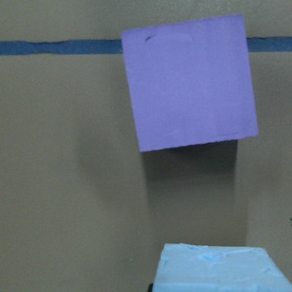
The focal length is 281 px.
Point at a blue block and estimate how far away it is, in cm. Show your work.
Pixel: (219, 267)
Edge pixels: (157, 267), (278, 267)
Span in the image = 278 - 157 = 121 px
Actual span ≈ 5.9 cm
Depth = focal length × actual span / span in the image = 281 × 5.9 / 121 = 13.7 cm
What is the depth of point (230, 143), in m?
0.198
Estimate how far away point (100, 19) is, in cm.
19.3
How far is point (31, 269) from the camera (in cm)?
20.7
